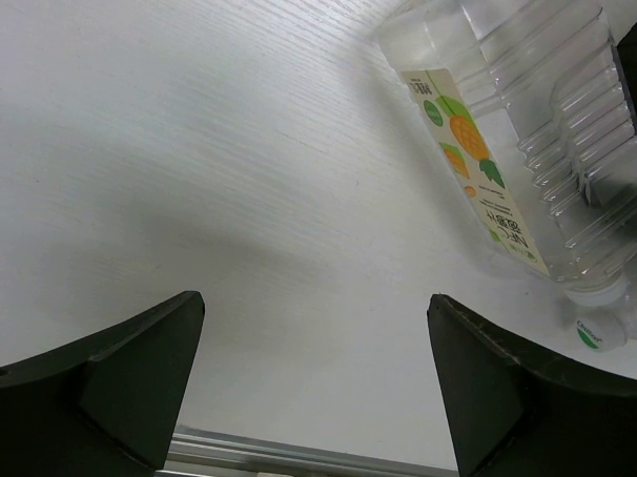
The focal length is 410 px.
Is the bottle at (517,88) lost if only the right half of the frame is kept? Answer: no
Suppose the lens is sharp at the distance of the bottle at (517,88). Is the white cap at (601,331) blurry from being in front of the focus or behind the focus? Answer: behind the focus
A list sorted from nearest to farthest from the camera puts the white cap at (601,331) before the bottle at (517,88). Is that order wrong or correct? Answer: wrong
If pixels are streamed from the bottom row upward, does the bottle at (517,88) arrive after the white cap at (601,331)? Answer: yes
